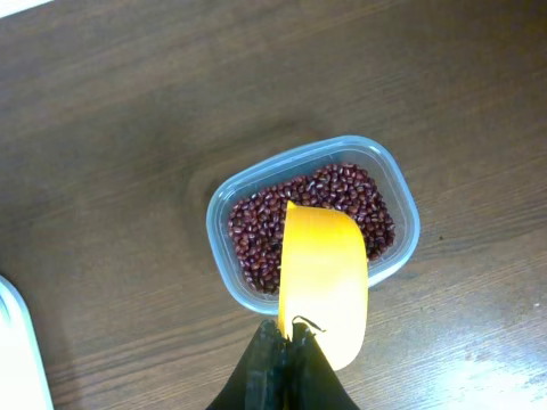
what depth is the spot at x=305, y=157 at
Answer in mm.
I'd estimate 303 mm.
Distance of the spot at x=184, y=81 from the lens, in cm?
I'd estimate 40.2 cm.
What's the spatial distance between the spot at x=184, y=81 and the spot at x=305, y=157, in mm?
The distance is about 184 mm.
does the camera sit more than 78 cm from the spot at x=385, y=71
No
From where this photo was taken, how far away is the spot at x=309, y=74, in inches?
It's about 15.5 in away.
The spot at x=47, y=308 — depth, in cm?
Around 36.6 cm.
